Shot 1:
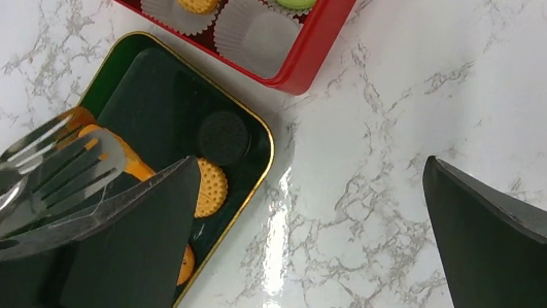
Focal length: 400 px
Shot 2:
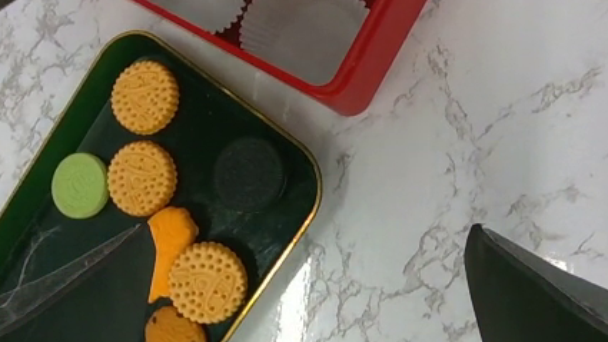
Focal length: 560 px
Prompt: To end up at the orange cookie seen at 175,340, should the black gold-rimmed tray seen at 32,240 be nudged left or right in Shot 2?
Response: right

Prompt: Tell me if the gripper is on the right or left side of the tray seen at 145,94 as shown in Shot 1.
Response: right

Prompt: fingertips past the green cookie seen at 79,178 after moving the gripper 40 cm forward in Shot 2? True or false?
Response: true

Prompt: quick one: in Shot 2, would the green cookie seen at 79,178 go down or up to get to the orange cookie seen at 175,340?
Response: down

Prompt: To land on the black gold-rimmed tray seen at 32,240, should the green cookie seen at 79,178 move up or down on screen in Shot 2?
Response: down

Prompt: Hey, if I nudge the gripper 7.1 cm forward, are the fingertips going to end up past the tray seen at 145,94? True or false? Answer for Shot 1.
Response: false

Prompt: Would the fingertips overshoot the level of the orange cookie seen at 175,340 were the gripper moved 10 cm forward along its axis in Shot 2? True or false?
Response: true

